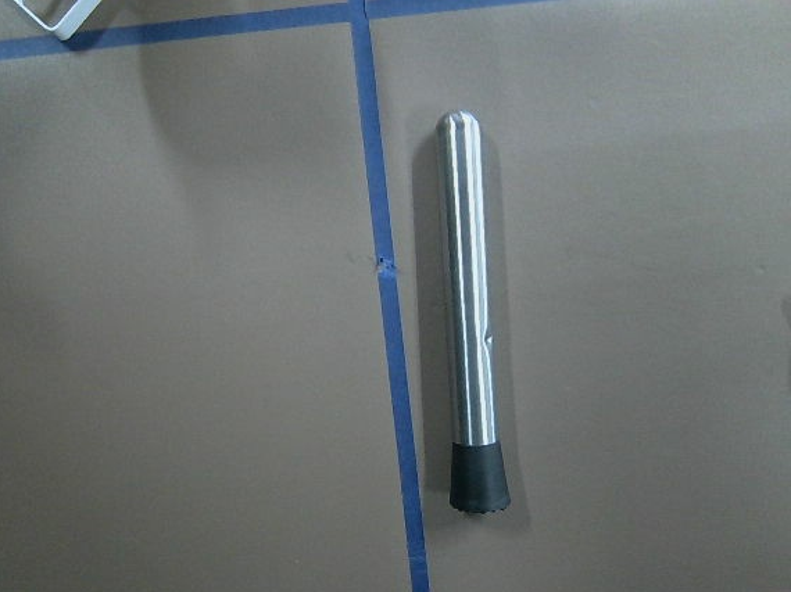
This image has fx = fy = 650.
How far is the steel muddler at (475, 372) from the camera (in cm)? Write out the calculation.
Actual size ≈ 20.6 cm
Opposite edges: (468, 112), (480, 513)
Apparent size = √((480 − 468)² + (513 − 112)²) = 401 px
Distance = focal length × actual size / apparent size = 650 × 20.6 / 401 = 33.4 cm
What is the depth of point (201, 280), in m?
0.35
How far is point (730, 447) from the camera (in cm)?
36.3
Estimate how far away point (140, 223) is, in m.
0.34
